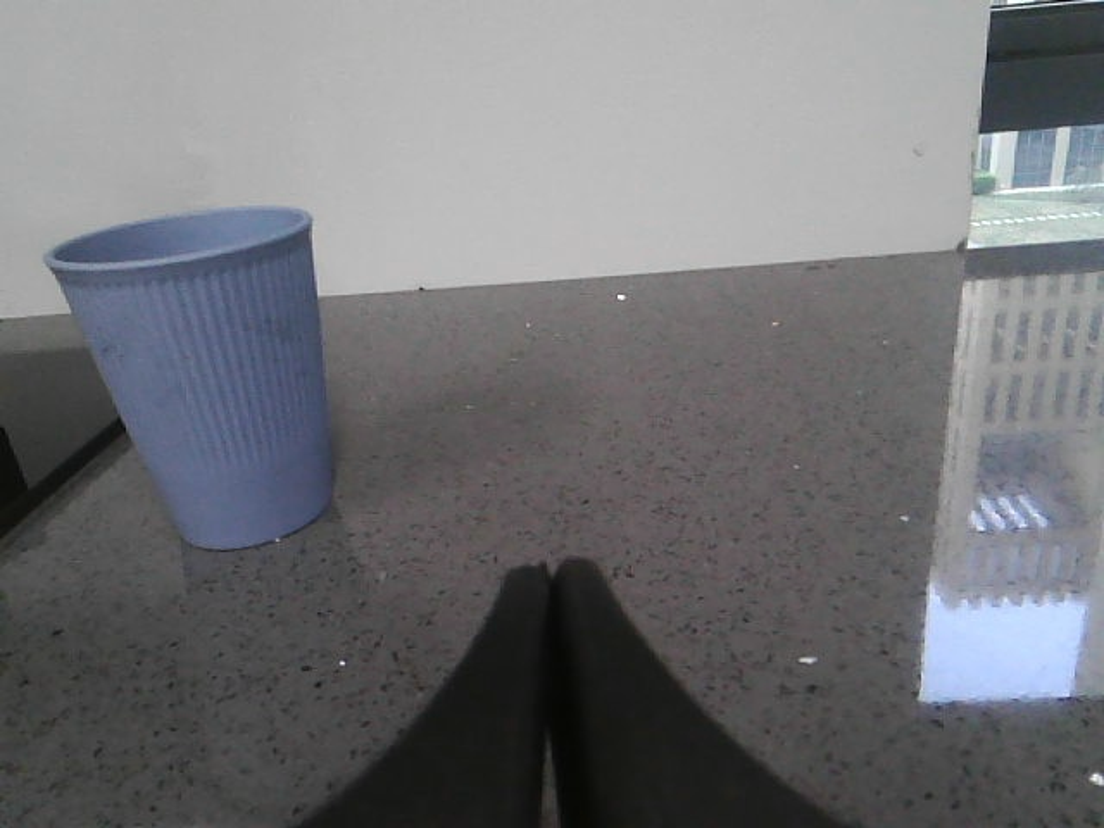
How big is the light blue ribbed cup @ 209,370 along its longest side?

4.9 in

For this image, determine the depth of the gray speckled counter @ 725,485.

12.1 in

